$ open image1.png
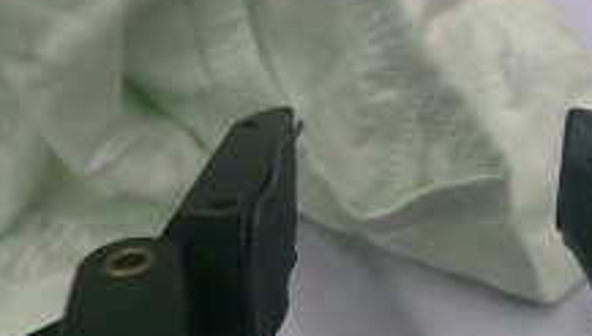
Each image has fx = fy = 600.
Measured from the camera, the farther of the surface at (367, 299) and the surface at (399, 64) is the surface at (367, 299).
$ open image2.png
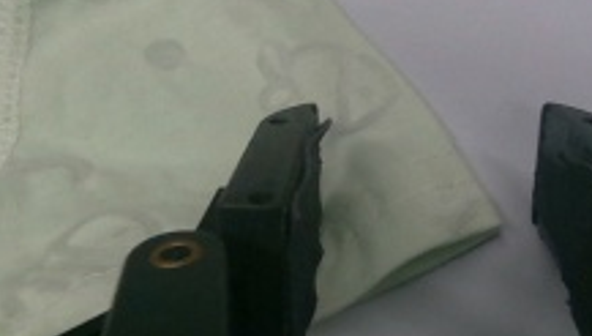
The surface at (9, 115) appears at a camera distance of fourteen centimetres.
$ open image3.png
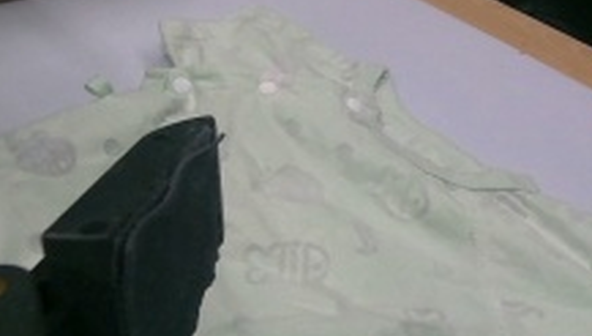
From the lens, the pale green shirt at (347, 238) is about twenty-five centimetres away.
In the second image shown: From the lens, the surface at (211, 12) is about fourteen centimetres away.
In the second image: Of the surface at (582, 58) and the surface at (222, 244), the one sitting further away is the surface at (582, 58).
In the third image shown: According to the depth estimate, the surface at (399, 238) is twenty-six centimetres from the camera.
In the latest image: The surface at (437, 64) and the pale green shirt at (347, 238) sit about sixteen centimetres from each other.
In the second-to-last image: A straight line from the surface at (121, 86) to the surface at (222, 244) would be eight centimetres long.
